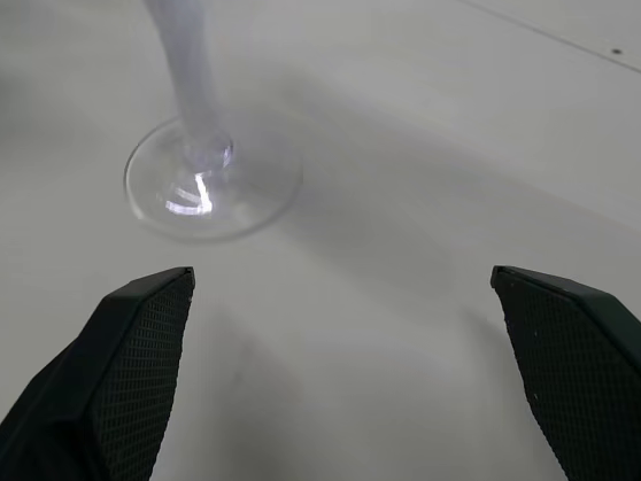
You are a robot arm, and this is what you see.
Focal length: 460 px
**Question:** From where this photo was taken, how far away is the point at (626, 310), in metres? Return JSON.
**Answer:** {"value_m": 0.074}

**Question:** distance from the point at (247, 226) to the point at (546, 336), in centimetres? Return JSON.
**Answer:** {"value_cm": 11.5}

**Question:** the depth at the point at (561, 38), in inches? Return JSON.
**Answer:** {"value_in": 10.1}

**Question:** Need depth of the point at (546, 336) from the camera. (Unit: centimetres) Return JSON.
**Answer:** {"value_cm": 8.3}

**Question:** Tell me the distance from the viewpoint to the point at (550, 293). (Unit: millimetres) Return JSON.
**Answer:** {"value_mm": 82}

